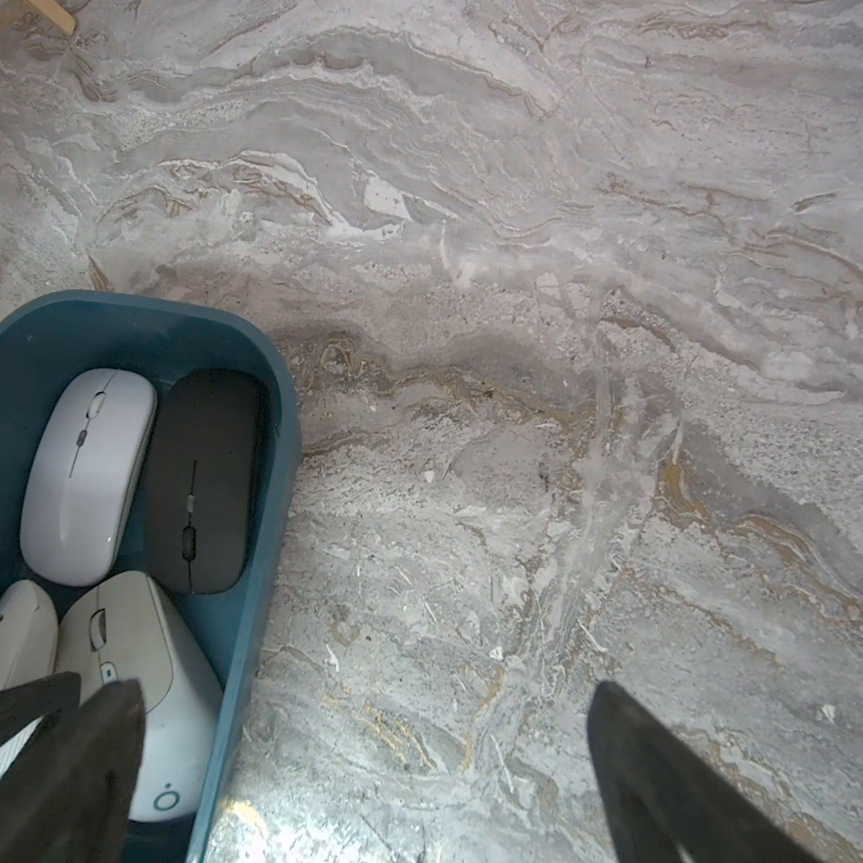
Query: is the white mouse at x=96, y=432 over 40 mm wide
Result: Yep
